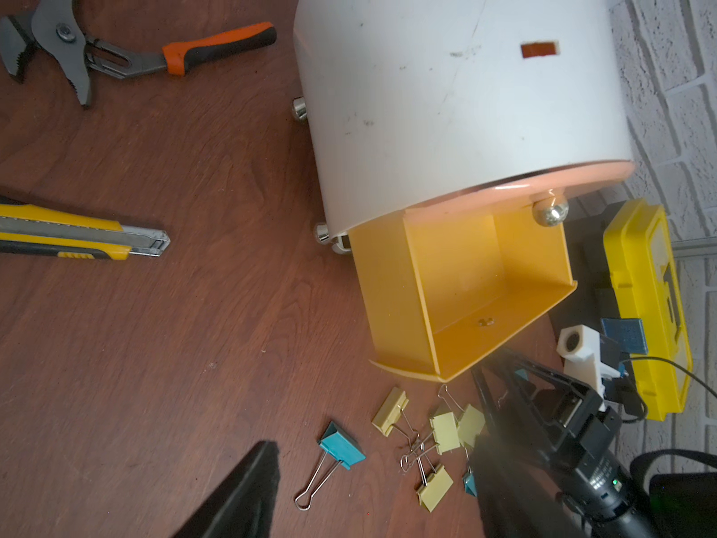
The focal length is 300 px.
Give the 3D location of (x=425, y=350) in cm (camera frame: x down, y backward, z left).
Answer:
(5.1, -19.9, -4.5)

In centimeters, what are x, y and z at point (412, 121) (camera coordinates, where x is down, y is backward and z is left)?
(-7.5, -16.4, -3.0)

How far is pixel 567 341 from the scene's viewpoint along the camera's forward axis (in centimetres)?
30.0

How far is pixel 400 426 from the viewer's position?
1.268 ft

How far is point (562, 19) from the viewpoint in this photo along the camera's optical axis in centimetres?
15.8

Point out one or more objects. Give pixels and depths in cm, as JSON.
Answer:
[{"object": "yellow utility knife", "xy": [49, 233], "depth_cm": 22.3}]

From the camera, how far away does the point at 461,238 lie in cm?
31.2

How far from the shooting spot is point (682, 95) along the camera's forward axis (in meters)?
0.438

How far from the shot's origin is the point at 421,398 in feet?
1.340

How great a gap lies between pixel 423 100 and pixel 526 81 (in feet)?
0.172

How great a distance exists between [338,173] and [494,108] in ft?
0.337

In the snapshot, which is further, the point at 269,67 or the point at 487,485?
the point at 269,67

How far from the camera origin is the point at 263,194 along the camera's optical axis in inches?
12.50

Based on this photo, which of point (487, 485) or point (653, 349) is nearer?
point (487, 485)

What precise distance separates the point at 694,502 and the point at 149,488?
0.428 meters

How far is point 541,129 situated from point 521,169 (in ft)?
0.074

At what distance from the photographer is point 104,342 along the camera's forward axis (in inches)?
9.66

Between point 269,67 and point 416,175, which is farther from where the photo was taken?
point 269,67
